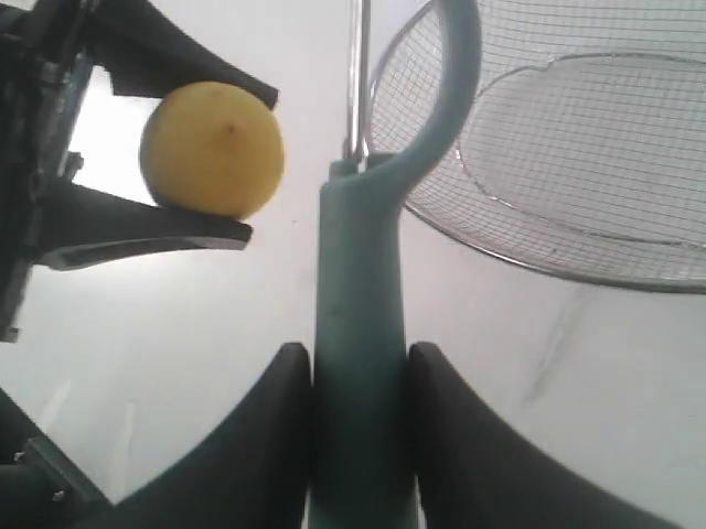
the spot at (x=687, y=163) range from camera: 0.33m
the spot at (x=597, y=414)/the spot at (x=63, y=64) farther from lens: the spot at (x=597, y=414)
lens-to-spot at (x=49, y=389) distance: 0.54m
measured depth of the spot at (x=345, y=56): 0.51m
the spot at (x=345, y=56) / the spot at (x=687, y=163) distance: 0.30m
